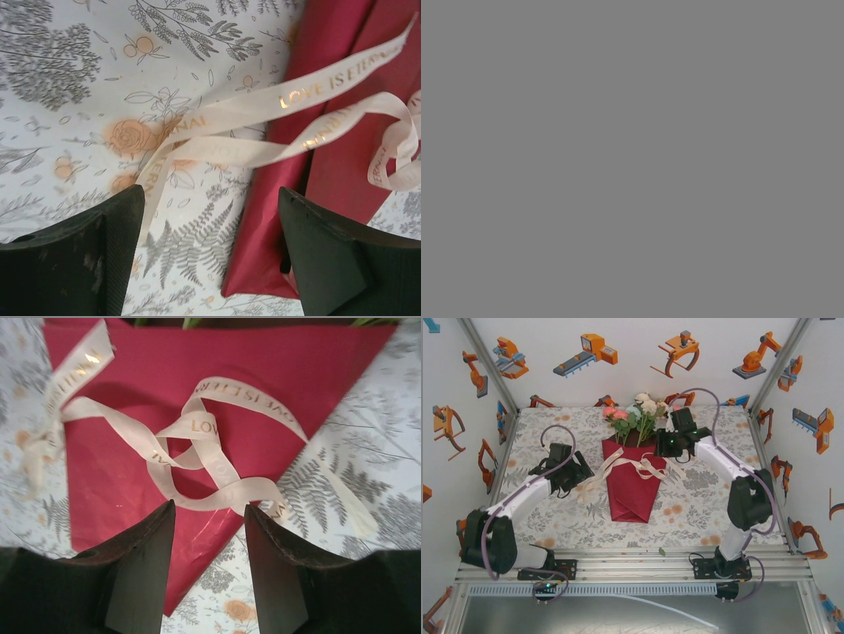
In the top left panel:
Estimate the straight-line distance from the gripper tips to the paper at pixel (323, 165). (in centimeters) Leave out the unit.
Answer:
13.9
